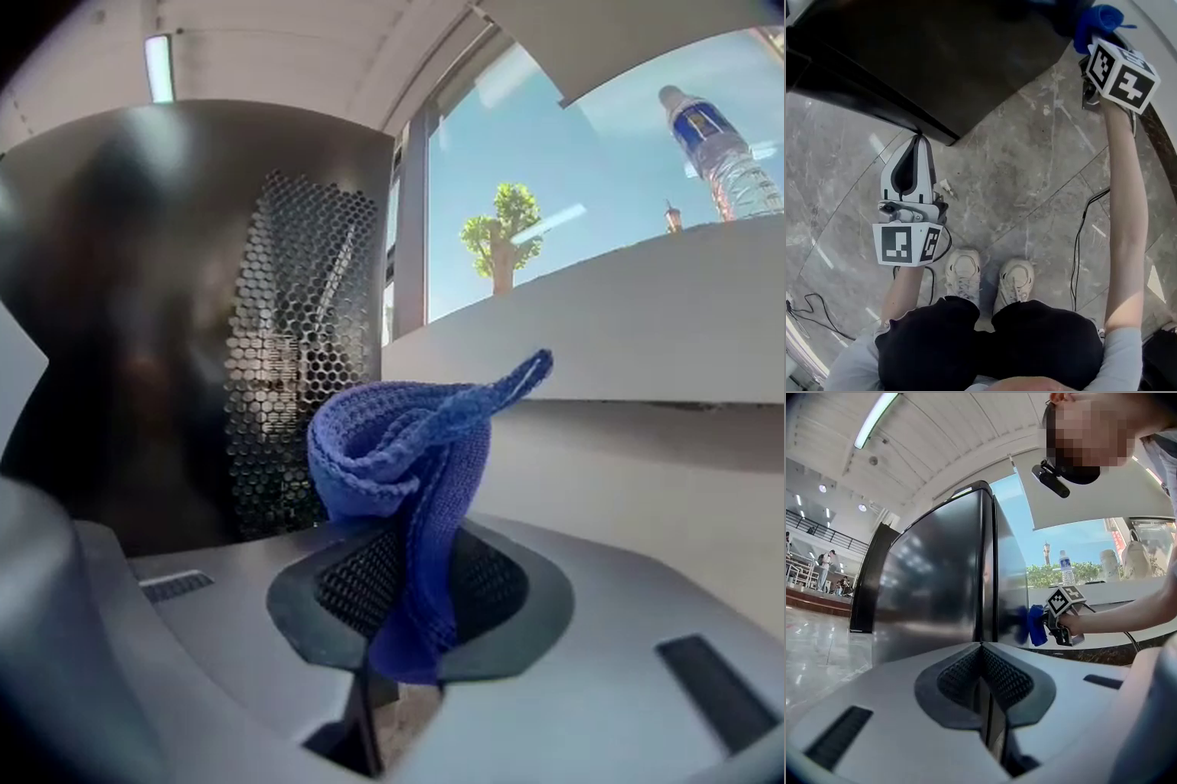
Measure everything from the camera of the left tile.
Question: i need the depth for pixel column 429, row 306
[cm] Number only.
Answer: 104.6

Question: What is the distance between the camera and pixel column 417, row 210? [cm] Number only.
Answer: 102.7

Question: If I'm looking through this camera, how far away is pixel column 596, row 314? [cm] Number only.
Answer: 10.8

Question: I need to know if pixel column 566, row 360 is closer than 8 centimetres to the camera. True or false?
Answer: false

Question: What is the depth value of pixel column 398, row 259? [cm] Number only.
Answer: 103.9

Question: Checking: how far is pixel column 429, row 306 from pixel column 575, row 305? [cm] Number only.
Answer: 98.9

